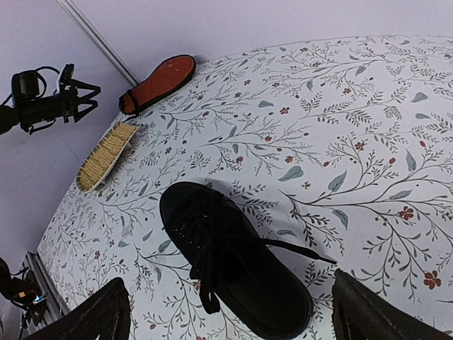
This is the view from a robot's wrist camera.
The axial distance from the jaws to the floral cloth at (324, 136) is 0.24 m.
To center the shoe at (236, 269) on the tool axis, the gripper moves 0.01 m to the right and 0.09 m down.
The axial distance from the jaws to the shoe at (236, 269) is 0.09 m.
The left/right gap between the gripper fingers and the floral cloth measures 0.13 m to the right.
